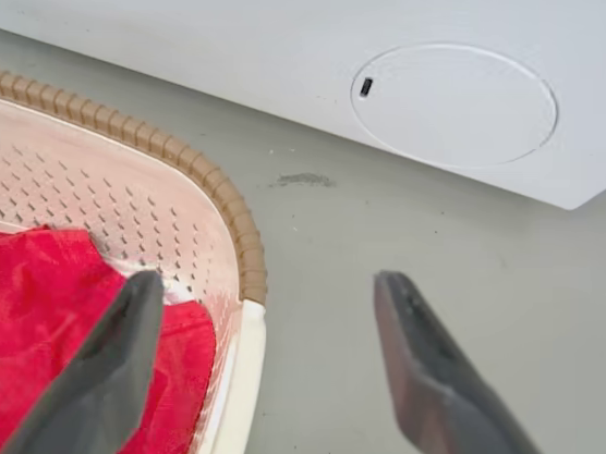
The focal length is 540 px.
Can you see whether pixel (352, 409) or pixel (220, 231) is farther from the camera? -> pixel (352, 409)
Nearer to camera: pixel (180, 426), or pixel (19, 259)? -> pixel (180, 426)
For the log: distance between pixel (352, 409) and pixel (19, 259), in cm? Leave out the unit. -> 24.7
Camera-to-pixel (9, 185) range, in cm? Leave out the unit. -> 33.0
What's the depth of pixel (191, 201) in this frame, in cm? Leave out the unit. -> 26.8
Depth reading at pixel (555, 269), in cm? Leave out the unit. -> 43.1
